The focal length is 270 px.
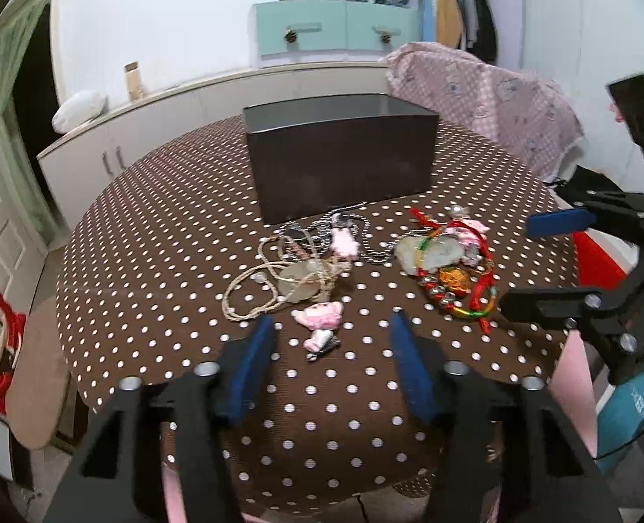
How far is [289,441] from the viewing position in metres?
0.089

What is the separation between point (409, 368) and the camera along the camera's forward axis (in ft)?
0.281

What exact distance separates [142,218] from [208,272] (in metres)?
0.118

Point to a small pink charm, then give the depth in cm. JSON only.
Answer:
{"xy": [319, 317], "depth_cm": 12.5}

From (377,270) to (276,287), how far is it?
5.7 cm

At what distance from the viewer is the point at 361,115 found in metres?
0.156

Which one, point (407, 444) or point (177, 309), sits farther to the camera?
point (177, 309)

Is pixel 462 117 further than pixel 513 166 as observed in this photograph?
Yes

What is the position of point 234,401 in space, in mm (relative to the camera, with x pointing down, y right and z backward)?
(39, -25, -66)

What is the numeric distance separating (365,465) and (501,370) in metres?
0.075

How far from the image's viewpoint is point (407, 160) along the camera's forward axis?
185mm

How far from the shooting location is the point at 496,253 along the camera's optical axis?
0.513 feet

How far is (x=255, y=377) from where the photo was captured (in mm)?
85

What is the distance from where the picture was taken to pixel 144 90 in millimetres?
957

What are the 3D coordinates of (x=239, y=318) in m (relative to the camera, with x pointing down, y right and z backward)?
(0.028, -0.041, -0.129)

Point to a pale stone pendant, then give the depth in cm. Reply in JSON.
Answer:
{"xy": [298, 280], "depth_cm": 13.7}

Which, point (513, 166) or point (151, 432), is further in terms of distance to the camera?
point (513, 166)

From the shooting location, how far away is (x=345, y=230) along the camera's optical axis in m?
0.166

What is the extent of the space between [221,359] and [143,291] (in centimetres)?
10.2

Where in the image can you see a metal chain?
(365, 236)

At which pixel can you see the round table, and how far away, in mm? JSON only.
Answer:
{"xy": [154, 224], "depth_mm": 199}
